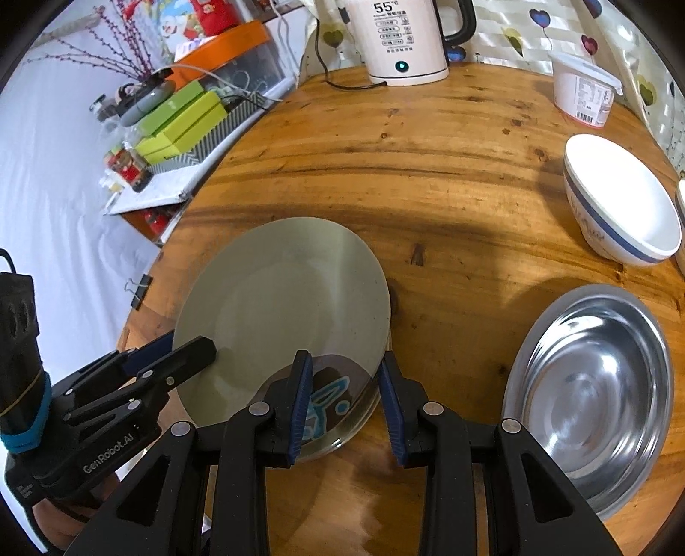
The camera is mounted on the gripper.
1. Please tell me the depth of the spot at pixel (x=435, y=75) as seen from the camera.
around 29.8 centimetres
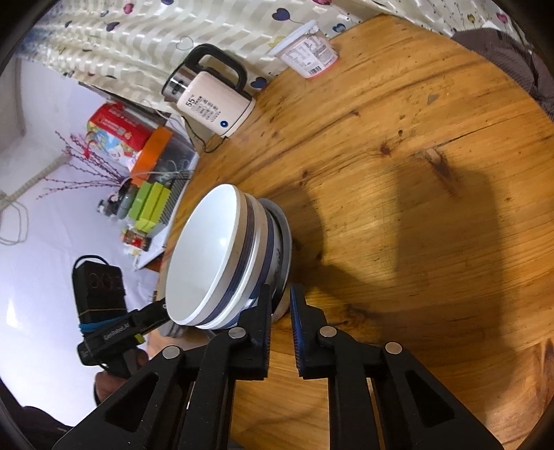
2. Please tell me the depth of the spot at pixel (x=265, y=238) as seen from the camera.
around 12.7 centimetres
